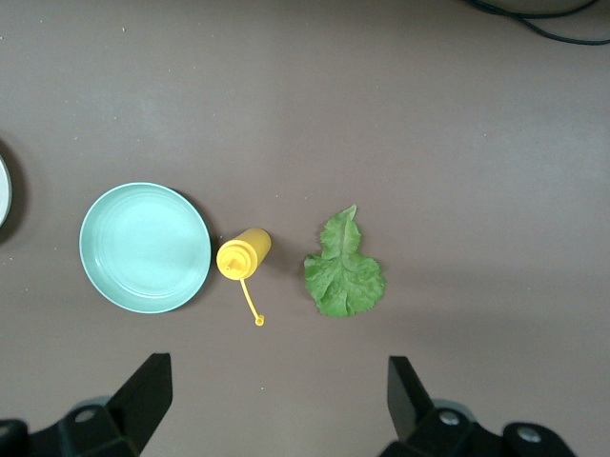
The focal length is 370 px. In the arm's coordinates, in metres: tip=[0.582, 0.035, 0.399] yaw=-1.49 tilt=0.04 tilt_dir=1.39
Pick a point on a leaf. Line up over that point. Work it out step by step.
Leaf: pixel (344, 280)
Where the gripper would land: (306, 241)
Offset right in the image ~ 0.056 m
Offset up in the image ~ -0.059 m
Image right, in the arm's axes = (cos(yaw), sin(yaw)) = (cos(-1.49), sin(-1.49)) = (0.081, -0.997)
Image up, in the arm's axes = (-sin(yaw), cos(yaw)) = (0.997, 0.081)
Move = offset right * image right + offset up * image up = 0.056 * (0.081, -0.997) + (-0.059) * (0.997, 0.081) = (-0.054, -0.061) m
Target = tip + move = (0.582, 0.035) + (-0.054, -0.061) = (0.528, -0.026) m
Distance to move = sqrt((-0.054)**2 + (-0.061)**2) = 0.081 m
Lined up already (within 0.02 m)? 0.081 >= 0.02, so no
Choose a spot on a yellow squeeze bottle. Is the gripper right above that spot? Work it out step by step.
Yellow squeeze bottle: pixel (240, 256)
Where the gripper would land: (306, 241)
Offset right in the image ~ -0.070 m
Offset up in the image ~ 0.005 m, ignoring height (the point only appears below the landing spot because of the viewpoint)
Image right, in the arm's axes = (cos(yaw), sin(yaw)) = (cos(-1.49), sin(-1.49)) = (0.081, -0.997)
Image up, in the arm's axes = (-sin(yaw), cos(yaw)) = (0.997, 0.081)
Move = offset right * image right + offset up * image up = -0.070 * (0.081, -0.997) + 0.005 * (0.997, 0.081) = (-0.001, 0.070) m
Target = tip + move = (0.582, 0.035) + (-0.001, 0.070) = (0.581, 0.105) m
Distance to move = sqrt((-0.001)**2 + 0.070**2) = 0.070 m
Lined up (within 0.02 m)? 0.070 >= 0.02, so no
